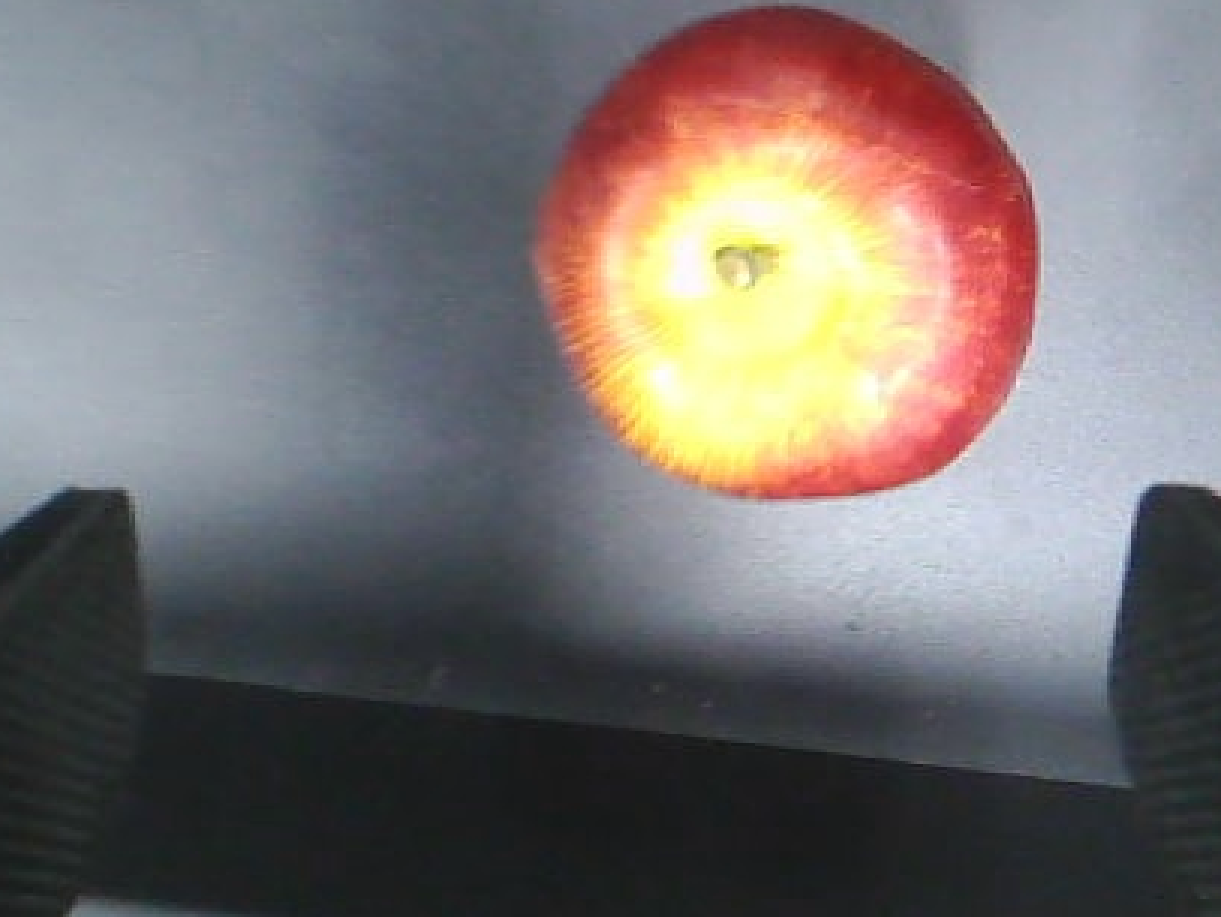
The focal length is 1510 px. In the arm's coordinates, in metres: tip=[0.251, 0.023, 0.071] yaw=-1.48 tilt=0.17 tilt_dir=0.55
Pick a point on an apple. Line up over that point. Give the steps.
Apple: pixel (786, 242)
Going straight down, the gripper lands at: (674, 331)
Gap right in the image ≈ 0.014 m
Gap up in the image ≈ 0.013 m
Image right, in the arm's axes = (cos(yaw), sin(yaw)) = (cos(-1.48), sin(-1.48)) = (0.091, -0.996)
Image up, in the arm's axes = (-sin(yaw), cos(yaw)) = (0.996, 0.091)
Move = gap right × image right + gap up × image up = 0.014 × (0.091, -0.996) + 0.013 × (0.996, 0.091) = (0.014, -0.013) m
Goal = tip + move = (0.251, 0.023) + (0.014, -0.013) = (0.265, 0.010) m
Length of the move = √(0.014² + (-0.013)²) = 0.019 m
Already lined up (within 0.02 m)? 0.019 < 0.02, so yes
